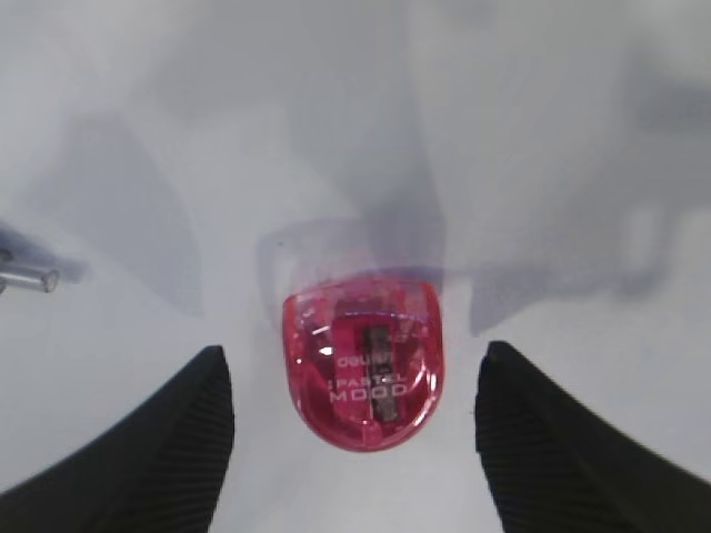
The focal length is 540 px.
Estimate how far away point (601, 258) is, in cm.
13.4
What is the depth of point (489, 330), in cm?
14.0
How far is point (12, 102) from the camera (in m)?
0.12
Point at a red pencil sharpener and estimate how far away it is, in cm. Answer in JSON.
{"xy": [363, 354], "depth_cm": 12.2}
